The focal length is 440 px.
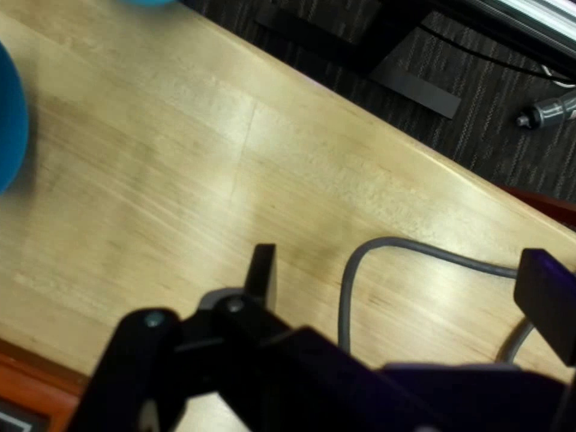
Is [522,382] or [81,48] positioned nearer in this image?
[522,382]

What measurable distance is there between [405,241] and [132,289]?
0.164 meters

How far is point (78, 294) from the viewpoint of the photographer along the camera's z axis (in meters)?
0.267

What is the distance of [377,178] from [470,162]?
38.07 inches

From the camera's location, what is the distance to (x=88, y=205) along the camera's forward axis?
261mm

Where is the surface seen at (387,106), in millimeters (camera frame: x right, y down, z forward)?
(254, -280, 1108)

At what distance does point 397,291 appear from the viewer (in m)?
0.268

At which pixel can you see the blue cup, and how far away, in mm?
(8, 120), 231 mm

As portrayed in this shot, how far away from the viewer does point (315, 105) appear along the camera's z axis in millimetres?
253

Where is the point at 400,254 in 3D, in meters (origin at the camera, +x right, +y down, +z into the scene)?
(0.069, 0.024, 0.265)

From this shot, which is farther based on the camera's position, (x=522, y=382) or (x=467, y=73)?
(x=467, y=73)

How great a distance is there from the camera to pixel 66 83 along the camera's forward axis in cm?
25.0

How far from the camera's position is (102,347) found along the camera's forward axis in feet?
0.888

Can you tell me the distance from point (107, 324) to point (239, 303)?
186mm

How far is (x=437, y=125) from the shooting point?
3.647 ft

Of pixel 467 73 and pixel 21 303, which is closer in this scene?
pixel 21 303

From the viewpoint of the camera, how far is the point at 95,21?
9.65 inches

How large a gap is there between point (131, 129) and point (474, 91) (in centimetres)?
105.7
